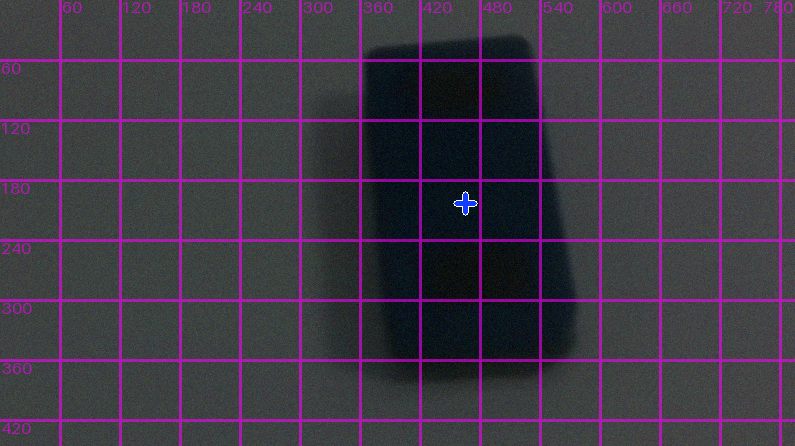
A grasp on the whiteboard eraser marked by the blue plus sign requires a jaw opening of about 5.5 cm.
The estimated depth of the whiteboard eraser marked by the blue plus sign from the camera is 40.3 cm.
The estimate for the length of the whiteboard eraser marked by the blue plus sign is 10.9 cm.
